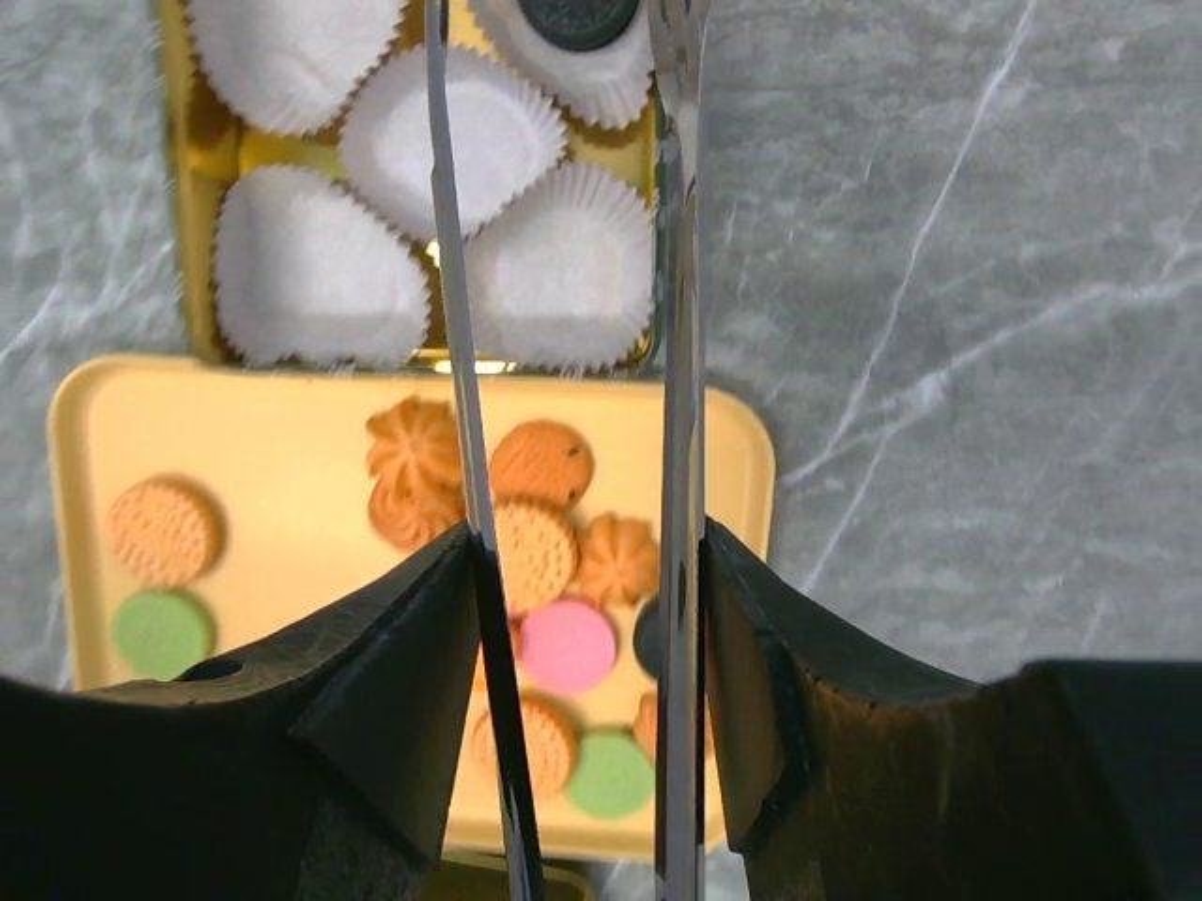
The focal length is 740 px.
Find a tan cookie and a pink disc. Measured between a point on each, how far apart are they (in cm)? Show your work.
Tan cookie: at (160, 526), depth: about 31.7 cm
Pink disc: at (570, 642), depth: about 32.3 cm
Gap in the image plane: about 18.5 cm
Depth gap = 32.3 - 31.7 = 0.6 cm
Total distance = sqrt(gap in the image plane^2 + depth gap^2) = sqrt(18.5^2 + 0.6^2) = 18.5 cm
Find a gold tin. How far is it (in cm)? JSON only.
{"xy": [215, 149], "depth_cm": 27.8}
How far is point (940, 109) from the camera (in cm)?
28.6
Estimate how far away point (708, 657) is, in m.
0.123
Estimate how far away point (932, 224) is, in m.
0.294
